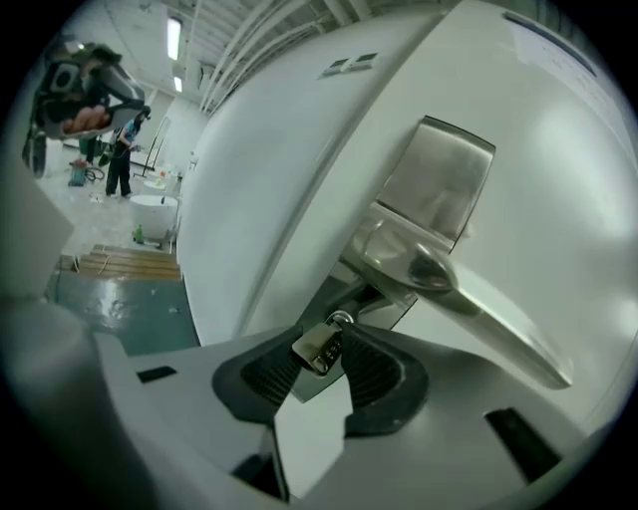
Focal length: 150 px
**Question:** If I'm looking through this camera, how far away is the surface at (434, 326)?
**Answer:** 9.1 centimetres

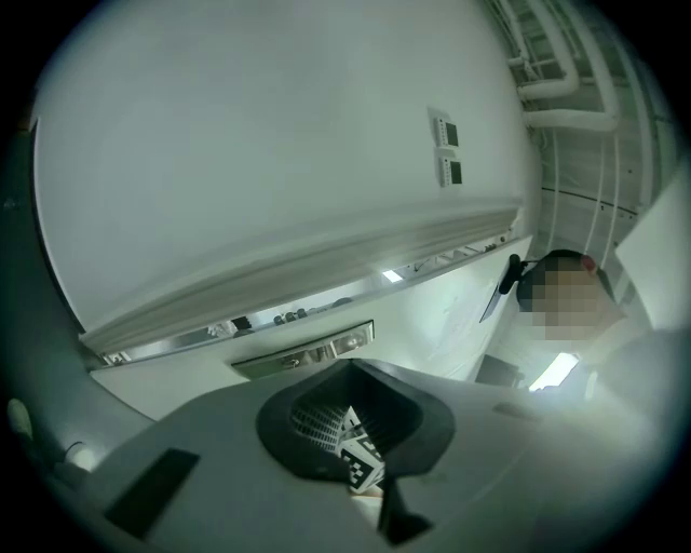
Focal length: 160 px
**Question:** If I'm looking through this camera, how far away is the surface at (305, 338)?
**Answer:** 30.6 centimetres

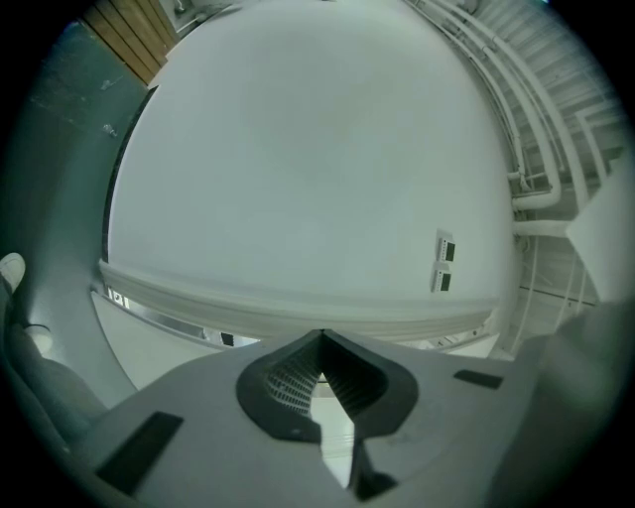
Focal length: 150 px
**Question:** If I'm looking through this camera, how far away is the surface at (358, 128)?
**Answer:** 39.5 centimetres

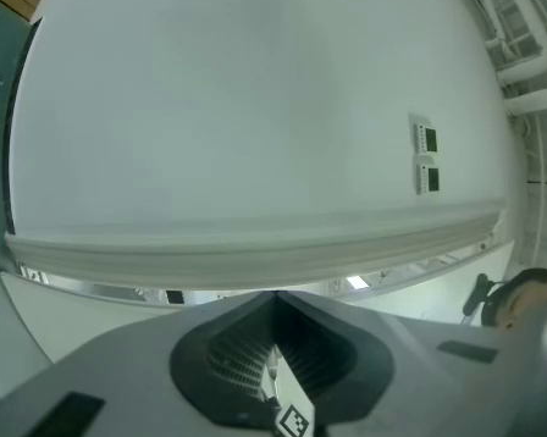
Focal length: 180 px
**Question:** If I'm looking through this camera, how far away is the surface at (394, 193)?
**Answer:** 42.6 centimetres

